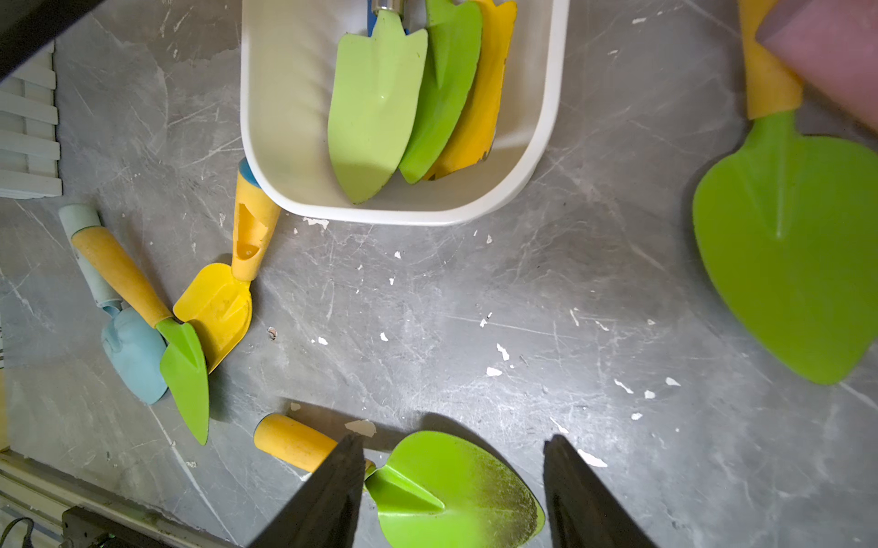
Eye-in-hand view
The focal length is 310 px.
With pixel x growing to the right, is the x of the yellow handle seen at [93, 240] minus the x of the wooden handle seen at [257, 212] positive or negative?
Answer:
Negative
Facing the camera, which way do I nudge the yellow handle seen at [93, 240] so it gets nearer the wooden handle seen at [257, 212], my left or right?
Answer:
Left
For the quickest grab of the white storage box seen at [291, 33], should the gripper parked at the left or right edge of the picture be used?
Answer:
Left
